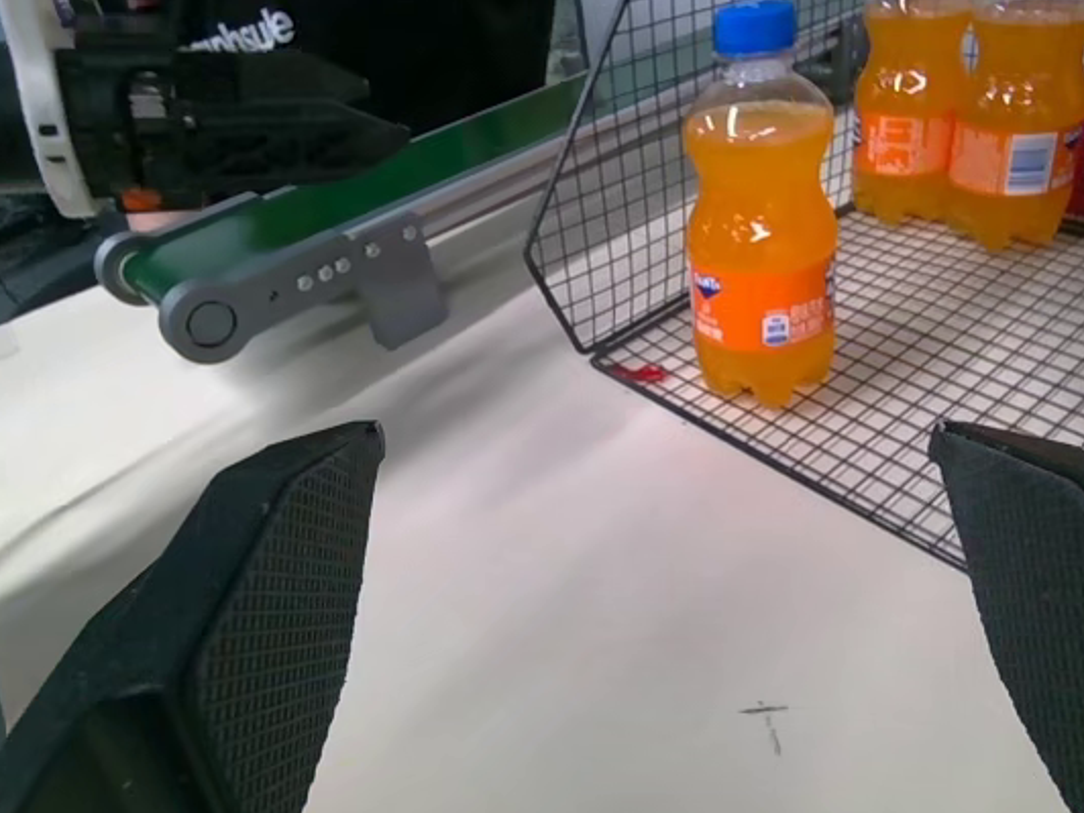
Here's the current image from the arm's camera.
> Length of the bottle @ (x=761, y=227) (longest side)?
6.4 inches
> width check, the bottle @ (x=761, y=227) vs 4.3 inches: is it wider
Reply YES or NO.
NO
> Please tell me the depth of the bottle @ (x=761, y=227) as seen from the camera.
12.2 inches
